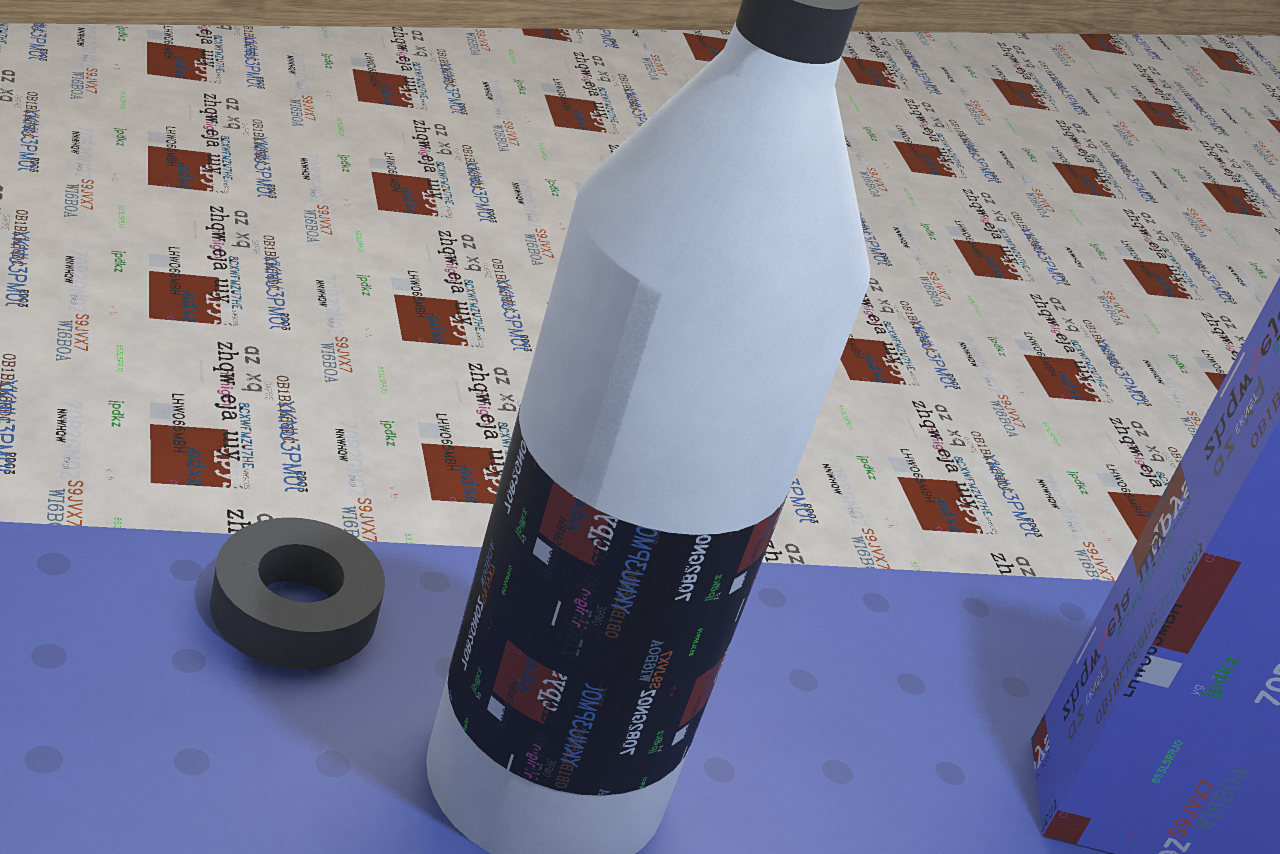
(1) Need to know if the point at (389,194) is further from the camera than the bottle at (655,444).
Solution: Yes.
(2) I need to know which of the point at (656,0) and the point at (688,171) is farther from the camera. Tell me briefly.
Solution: The point at (656,0), it's more distant.
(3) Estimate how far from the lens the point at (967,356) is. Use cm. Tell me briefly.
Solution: The camera is 279 cm from the point at (967,356).
